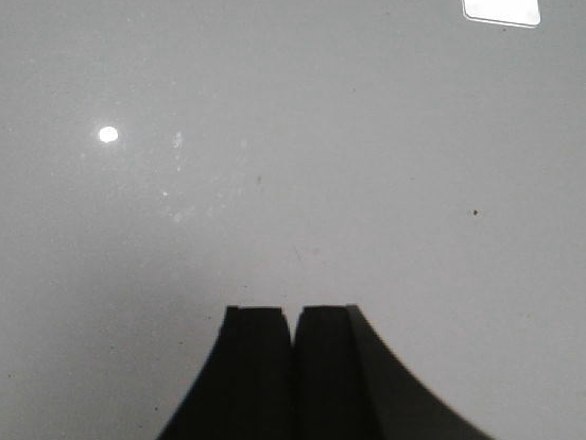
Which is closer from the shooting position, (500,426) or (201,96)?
(500,426)

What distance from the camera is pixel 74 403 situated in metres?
0.288

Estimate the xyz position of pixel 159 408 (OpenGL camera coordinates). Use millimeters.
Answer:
(-74, -104, -292)

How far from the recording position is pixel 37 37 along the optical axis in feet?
1.233

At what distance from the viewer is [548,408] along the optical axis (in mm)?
319

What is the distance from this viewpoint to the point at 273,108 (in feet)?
1.237

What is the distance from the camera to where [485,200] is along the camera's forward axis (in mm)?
369

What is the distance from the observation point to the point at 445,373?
0.319 meters

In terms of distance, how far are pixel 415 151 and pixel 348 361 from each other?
0.989ft

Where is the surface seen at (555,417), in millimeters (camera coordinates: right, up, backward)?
(155, -116, -318)

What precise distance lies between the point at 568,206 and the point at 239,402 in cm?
35.7

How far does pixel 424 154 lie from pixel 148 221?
0.650 feet

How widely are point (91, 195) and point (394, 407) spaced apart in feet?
0.965

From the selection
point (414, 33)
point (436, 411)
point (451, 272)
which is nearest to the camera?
point (436, 411)

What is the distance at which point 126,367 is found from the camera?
29.8 cm

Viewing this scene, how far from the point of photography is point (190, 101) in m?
0.371

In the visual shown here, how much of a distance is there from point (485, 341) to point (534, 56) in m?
0.241

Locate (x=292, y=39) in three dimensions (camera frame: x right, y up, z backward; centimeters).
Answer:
(0.0, 14.0, -40.4)

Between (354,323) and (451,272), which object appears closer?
(354,323)

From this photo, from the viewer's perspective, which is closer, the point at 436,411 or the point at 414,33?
the point at 436,411

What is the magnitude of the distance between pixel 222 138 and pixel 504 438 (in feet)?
0.839

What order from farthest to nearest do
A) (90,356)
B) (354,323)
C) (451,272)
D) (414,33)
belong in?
(414,33), (451,272), (90,356), (354,323)

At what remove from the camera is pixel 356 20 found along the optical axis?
41.9cm
